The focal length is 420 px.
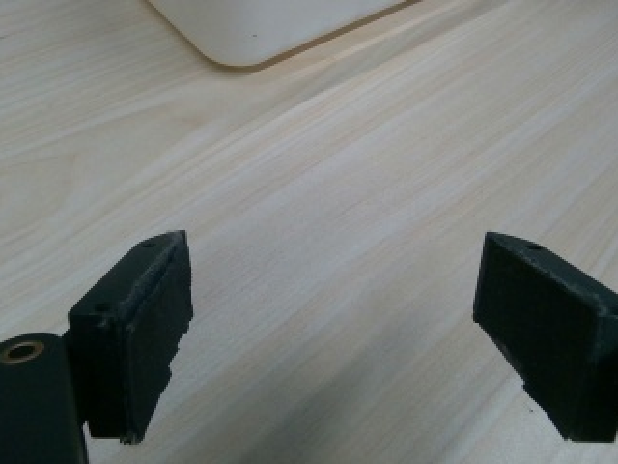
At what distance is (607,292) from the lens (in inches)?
2.91

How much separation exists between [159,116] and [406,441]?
0.526 feet

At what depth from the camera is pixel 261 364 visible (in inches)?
5.28

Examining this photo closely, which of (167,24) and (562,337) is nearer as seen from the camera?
(562,337)

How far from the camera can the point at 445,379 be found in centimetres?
13.7

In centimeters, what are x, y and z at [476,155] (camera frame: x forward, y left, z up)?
(19.1, -7.5, 3.5)

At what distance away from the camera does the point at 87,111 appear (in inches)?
7.18

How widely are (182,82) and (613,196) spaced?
202 mm

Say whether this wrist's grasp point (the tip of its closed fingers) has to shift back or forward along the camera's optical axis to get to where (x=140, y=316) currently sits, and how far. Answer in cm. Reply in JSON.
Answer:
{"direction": "back", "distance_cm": 4.5}

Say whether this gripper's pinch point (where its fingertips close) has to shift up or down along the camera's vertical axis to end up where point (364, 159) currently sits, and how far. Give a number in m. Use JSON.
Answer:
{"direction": "up", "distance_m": 0.039}

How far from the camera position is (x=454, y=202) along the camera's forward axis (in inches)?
6.94

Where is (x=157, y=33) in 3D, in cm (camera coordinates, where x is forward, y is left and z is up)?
(21.4, 7.9, 10.3)

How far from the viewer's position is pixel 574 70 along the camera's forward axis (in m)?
0.233

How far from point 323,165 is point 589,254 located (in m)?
0.113

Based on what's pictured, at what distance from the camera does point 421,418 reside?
0.130 m

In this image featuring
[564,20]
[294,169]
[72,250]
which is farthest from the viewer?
[564,20]

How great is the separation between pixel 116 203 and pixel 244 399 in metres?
0.088

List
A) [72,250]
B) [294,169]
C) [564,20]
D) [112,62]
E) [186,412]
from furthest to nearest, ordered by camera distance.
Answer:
[564,20] > [112,62] > [294,169] > [72,250] > [186,412]

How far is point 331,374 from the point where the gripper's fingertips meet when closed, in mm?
43

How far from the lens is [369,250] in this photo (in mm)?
160

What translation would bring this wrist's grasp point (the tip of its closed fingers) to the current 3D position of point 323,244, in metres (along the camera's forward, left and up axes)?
(0.046, 0.001, 0.003)

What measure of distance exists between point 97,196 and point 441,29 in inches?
8.03

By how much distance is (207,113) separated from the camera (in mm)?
189

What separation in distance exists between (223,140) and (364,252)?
0.257 ft

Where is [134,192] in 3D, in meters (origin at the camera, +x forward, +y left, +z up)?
(0.163, 0.069, 0.016)

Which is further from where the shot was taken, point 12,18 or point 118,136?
point 12,18

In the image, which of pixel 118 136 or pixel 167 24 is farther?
pixel 167 24
